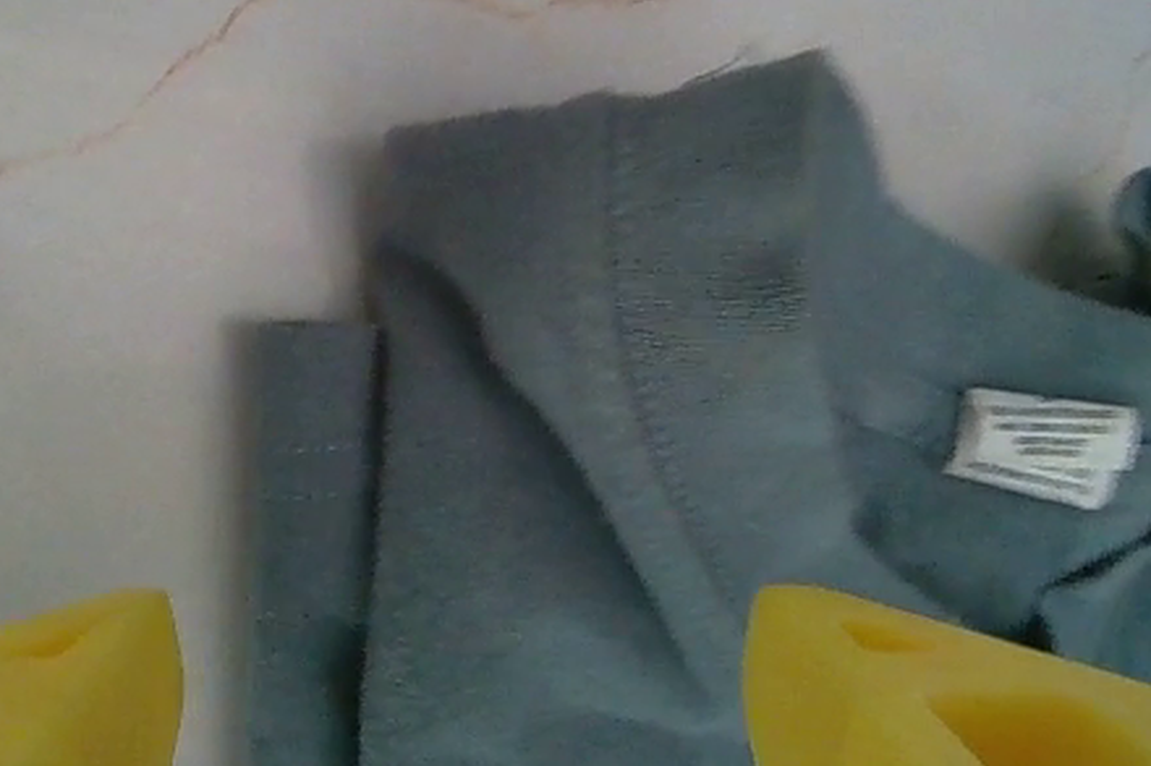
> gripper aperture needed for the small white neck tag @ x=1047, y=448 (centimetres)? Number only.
1.7
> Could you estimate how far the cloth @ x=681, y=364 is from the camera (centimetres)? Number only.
13.0
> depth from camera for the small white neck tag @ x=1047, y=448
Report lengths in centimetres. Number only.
16.7
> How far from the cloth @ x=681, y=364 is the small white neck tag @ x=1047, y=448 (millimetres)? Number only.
80
